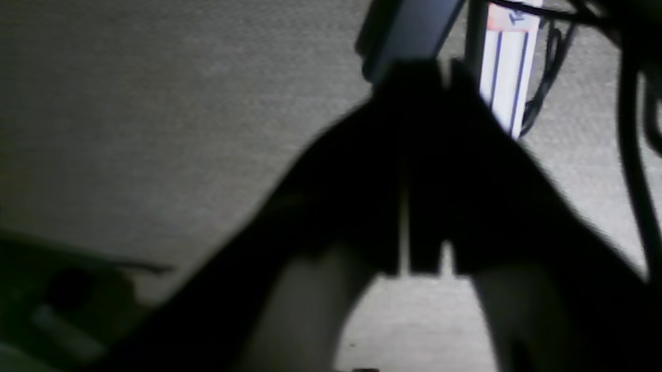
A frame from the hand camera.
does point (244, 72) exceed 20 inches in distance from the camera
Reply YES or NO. YES
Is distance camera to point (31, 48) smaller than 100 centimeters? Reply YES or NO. YES
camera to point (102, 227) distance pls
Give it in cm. ~99 centimeters
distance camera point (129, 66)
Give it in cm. ~73 centimeters
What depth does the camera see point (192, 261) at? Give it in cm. ~103 centimeters
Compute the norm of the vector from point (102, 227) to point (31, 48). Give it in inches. ~14 inches
